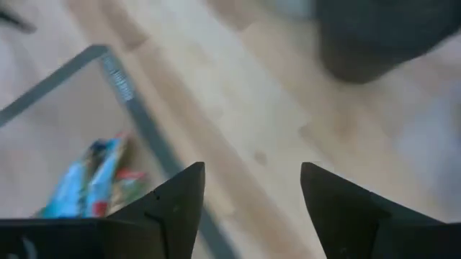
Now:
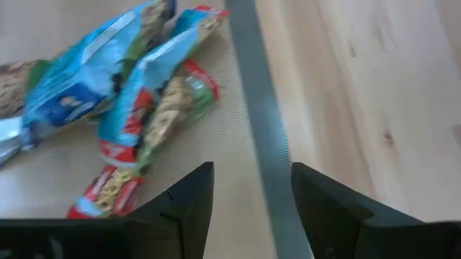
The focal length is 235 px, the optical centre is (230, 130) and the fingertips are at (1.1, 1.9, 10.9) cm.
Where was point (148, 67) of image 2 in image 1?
[95, 187]
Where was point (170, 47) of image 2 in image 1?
[103, 170]
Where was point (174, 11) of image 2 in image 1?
[101, 147]
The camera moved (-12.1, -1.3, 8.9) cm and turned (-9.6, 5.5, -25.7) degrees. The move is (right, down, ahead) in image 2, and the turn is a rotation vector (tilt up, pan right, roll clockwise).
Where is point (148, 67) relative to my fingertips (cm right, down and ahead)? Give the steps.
Match in image 1: (95, 187)
Lens distortion: small
Corrected for the turn = (95, 187) rotated by (9.6, -5.5, 25.7) degrees = (61, 78)
Shift in x = 61 − 148 = -87 px
Pixels from centre = 61 − 230 = -169 px
Depth = (focal length × move right − pixels from centre × move ahead) / shift = (235 × (-12.1) − (-169) × 8.9) / (-87) = (-2843.5 − (-1504.1)) / (-87) = -1339.4 / (-87) = 15.4 cm
Right of the camera = (x − centre x) × depth / focal length = (148 − 230) × 15.4 / 235 = -5.4 cm
Down from the camera = (y − centre y) × depth / focal length = (67 − 130) × 15.4 / 235 = -4.1 cm
From the fingertips = (right, down, depth) − fingertips = (-5.4, -4.1, 15.4) − (1.1, 1.9, 10.9) = (-6.5, -6.0, 4.5) cm
Between the fingers? no
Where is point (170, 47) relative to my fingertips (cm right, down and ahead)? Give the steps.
Match in image 1: (103, 170)
Lens distortion: small
Corrected for the turn = (103, 170) rotated by (9.6, -5.5, 25.7) degrees = (76, 65)
Shift in x = 76 − 170 = -94 px
Pixels from centre = 76 − 230 = -154 px
Depth = (focal length × move right − pixels from centre × move ahead) / shift = (235 × (-12.1) − (-154) × 8.9) / (-94) = (-2843.5 − (-1370.6)) / (-94) = -1472.9 / (-94) = 15.7 cm
Right of the camera = (x − centre x) × depth / focal length = (170 − 230) × 15.7 / 235 = -4.0 cm
Down from the camera = (y − centre y) × depth / focal length = (47 − 130) × 15.7 / 235 = -5.5 cm
From the fingertips = (right, down, depth) − fingertips = (-4.0, -5.5, 15.7) − (1.1, 1.9, 10.9) = (-5.1, -7.4, 4.8) cm
Between the fingers? no
